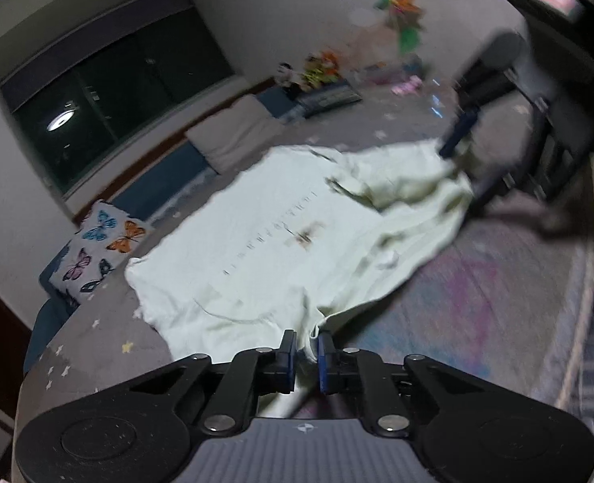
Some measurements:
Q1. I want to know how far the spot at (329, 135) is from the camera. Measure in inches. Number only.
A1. 21.0

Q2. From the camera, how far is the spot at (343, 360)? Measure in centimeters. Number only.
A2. 10.1

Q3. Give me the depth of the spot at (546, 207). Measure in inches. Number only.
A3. 6.8

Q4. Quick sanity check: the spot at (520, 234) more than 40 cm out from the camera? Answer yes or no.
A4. no

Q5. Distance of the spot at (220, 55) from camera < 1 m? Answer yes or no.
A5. no

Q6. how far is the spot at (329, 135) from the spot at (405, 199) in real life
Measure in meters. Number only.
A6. 0.330

